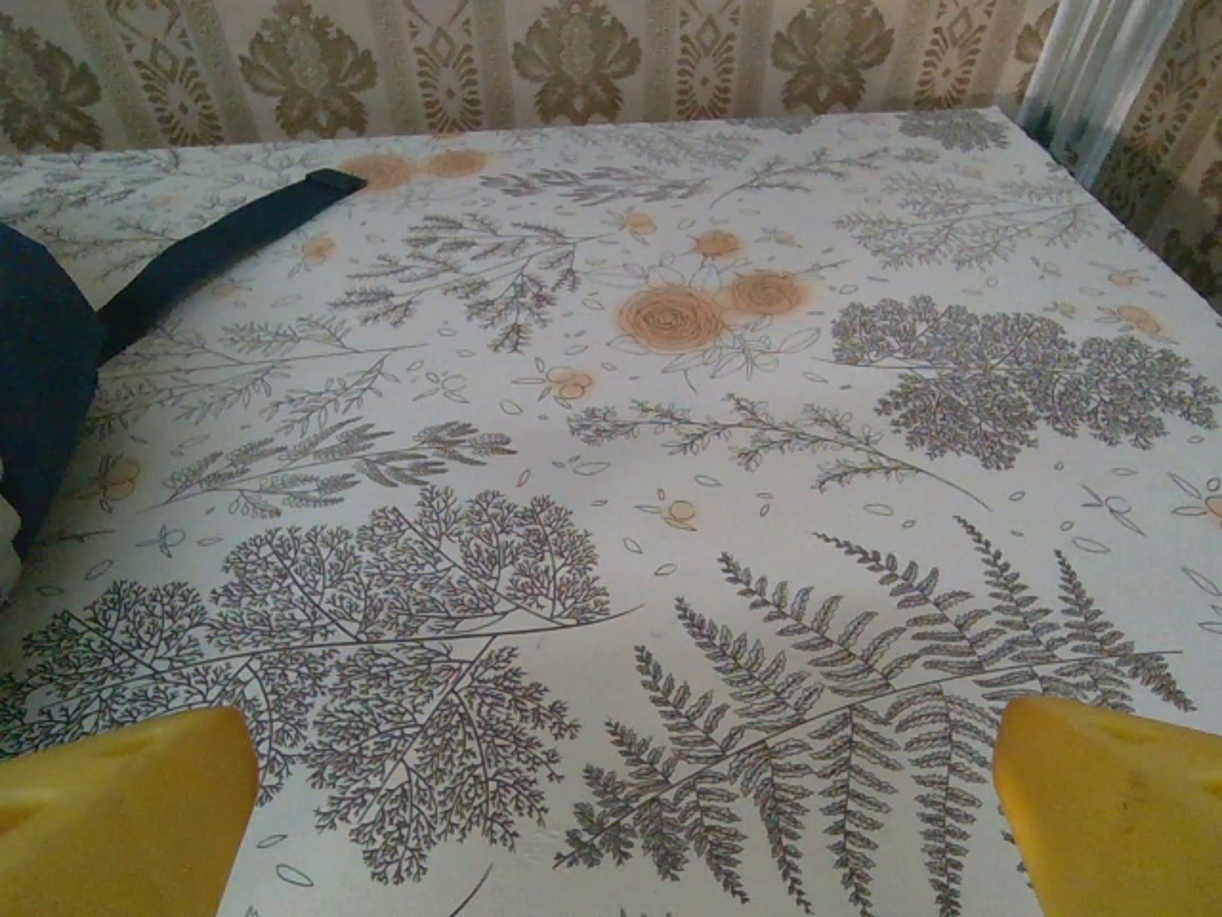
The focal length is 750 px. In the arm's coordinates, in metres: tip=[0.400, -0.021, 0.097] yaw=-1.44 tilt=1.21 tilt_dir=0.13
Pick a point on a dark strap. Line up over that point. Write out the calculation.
Dark strap: pixel (210, 258)
Where the gripper would land: (627, 912)
Gap right in the image ~ -0.164 m
Gap up in the image ~ 0.232 m
Image right, in the arm's axes = (cos(yaw), sin(yaw)) = (cos(-1.44), sin(-1.44)) = (0.130, -0.991)
Image up, in the arm's axes = (-sin(yaw), cos(yaw)) = (0.991, 0.130)
Move = gap right * image right + gap up * image up = -0.164 * (0.130, -0.991) + 0.232 * (0.991, 0.130) = (0.209, 0.193) m
Goal = tip + move = (0.400, -0.021) + (0.209, 0.193) = (0.609, 0.172) m
Distance to move = sqrt(0.209**2 + 0.193**2) = 0.284 m
Lined up before moving (within 0.02 m)? 0.284 >= 0.02, so no
